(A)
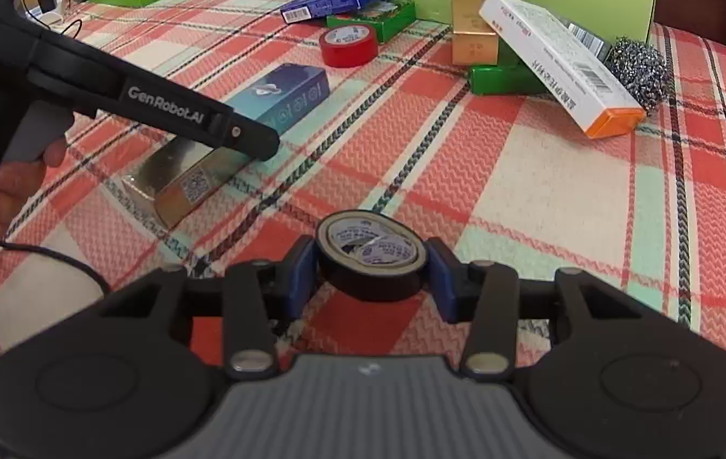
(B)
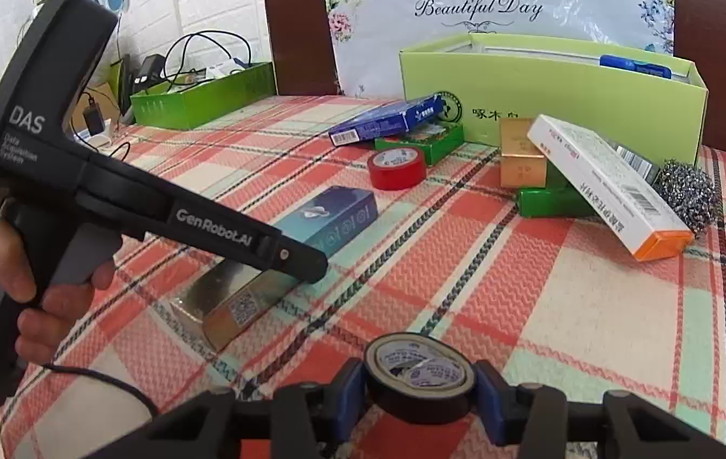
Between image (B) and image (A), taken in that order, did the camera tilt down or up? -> Down.
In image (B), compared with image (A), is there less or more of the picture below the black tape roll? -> Less.
